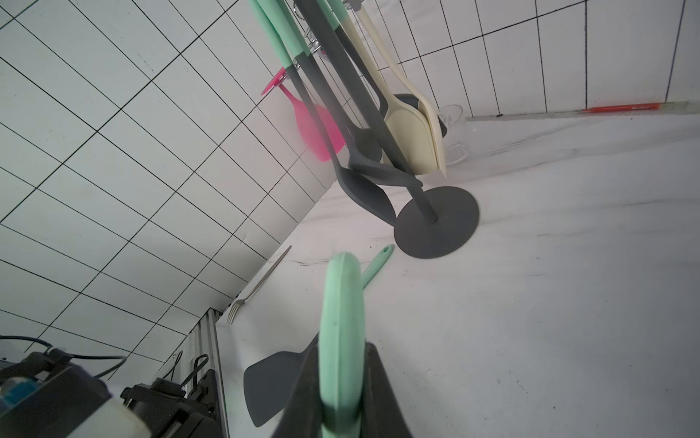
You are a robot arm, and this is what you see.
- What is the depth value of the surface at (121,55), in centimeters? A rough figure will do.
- 49 cm
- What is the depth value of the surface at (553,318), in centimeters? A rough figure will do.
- 25 cm
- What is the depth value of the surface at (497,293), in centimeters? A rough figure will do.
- 29 cm
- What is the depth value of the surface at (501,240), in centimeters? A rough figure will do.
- 33 cm
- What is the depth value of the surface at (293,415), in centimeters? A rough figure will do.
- 6 cm
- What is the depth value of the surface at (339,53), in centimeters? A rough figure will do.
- 26 cm
